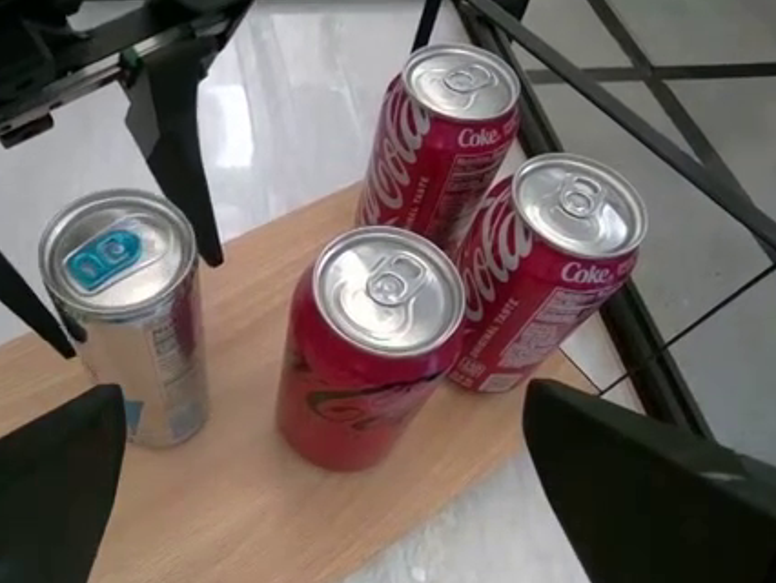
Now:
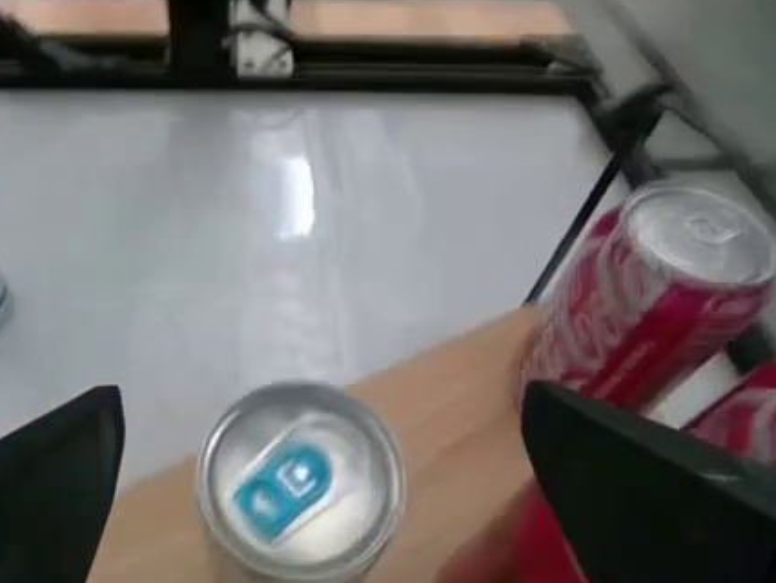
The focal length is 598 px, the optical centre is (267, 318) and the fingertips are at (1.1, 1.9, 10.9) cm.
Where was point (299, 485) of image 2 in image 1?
[115, 256]
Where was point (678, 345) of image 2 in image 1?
[445, 177]
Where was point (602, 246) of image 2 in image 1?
[389, 99]
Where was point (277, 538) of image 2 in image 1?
[96, 288]
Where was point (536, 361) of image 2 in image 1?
[363, 211]
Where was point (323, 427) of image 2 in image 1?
[137, 219]
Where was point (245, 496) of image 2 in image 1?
[73, 264]
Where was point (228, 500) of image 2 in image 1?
[61, 267]
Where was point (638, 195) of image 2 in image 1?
[417, 57]
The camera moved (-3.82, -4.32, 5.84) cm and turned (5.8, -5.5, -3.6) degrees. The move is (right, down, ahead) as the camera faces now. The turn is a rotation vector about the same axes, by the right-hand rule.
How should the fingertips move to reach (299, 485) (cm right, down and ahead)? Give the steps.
In image 1: (115, 256)
Lens distortion: small
Corrected for the turn = (115, 256) rotated by (-5.8, 5.5, 3.6) degrees = (178, 310)
Disparity in y = 310 - 485 = -175 px
Pixels from centre = 310 - 318 = -8 px
Depth = (focal length * move down - pixels from centre * move ahead) / disparity = (598 * (-4.32) - (-8) * 5.84) / (-175) = (-2583.36 - (-46.72)) / (-175) = -2536.64 / (-175) = 14.5 cm
Right of the camera = (x - centre x) * depth / focal length = (299 - 267) * 14.5 / 598 = 0.8 cm
Down from the camera = (y - centre y) * depth / focal length = (485 - 318) * 14.5 / 598 = 4.0 cm
Offset = (right, down, depth) - fingertips = (0.8, 4.0, 14.5) - (1.1, 1.9, 10.9) = (-0.3, 2.1, 3.6) cm
Between the fingers? no
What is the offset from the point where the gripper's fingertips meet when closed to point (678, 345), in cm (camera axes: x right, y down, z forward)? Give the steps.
In image 1: (445, 177)
Lens distortion: small
Corrected for the turn = (445, 177) rotated by (-5.8, 5.5, 3.6) degrees = (513, 249)
Disparity in x = 513 - 678 = -165 px
Pixels from centre = 513 - 267 = 246 px
Depth = (focal length * move right - pixels from centre * move ahead) / disparity = (598 * (-3.82) - 246 * 5.84) / (-165) = (-2284.36 - 1436.64) / (-165) = -3721 / (-165) = 22.6 cm
Right of the camera: about 15.8 cm
Down from the camera: about 1.0 cm
Offset = (right, down, depth) - fingertips = (15.8, 1.0, 22.6) - (1.1, 1.9, 10.9) = (14.7, -0.9, 11.7) cm
Between the fingers? no
